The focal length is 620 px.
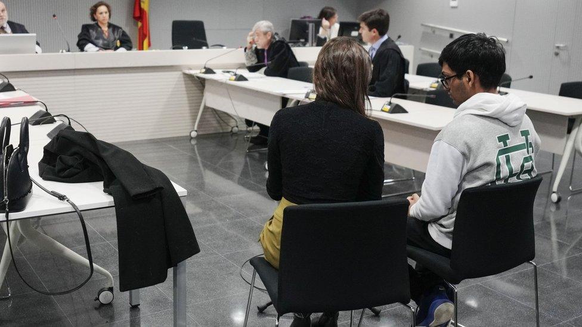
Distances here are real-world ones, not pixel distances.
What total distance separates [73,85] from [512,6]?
588 centimetres

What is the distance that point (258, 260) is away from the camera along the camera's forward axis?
210 centimetres

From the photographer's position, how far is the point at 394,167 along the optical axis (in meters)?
5.54

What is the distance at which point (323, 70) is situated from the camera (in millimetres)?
1957

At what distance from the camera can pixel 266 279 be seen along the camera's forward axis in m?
1.96

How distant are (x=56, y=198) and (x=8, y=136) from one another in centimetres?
25

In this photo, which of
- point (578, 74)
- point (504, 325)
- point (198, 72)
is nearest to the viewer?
point (504, 325)

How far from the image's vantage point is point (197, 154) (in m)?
5.73

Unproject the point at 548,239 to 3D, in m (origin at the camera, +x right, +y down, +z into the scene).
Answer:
(1.57, 0.46, 3.76)

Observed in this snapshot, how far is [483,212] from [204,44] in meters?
6.66

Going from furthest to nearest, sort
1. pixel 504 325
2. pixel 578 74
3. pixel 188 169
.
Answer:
pixel 578 74
pixel 188 169
pixel 504 325

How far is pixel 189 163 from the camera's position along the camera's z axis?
539 centimetres

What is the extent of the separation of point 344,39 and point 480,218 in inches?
28.8

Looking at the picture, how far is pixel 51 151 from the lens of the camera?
2.30 metres

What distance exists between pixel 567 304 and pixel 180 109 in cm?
456

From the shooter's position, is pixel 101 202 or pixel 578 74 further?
pixel 578 74

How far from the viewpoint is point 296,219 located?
5.53ft

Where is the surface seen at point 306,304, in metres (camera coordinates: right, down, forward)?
(0.05, 0.40, 1.77)

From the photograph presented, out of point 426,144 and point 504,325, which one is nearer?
point 504,325

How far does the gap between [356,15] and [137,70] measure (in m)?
6.13

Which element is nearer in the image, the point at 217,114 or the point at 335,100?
the point at 335,100

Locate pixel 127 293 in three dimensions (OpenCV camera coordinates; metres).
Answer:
(-0.77, 0.61, 2.90)

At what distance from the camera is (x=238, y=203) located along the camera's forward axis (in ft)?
14.2
